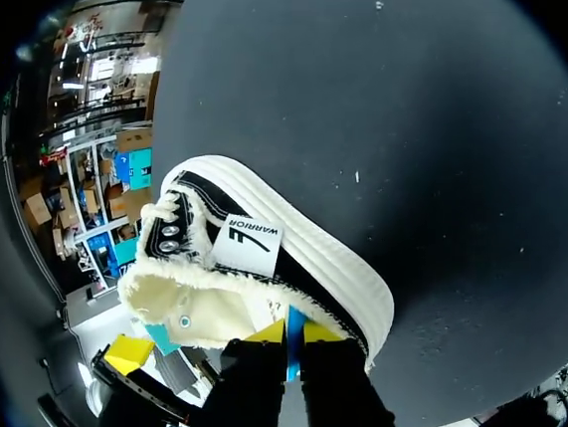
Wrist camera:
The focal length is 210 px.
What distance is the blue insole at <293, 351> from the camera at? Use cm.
~8.4 centimetres.

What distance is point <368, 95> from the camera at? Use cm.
~9.5 centimetres.

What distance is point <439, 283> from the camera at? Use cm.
~8.9 centimetres.

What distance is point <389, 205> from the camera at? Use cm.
~10.4 centimetres.

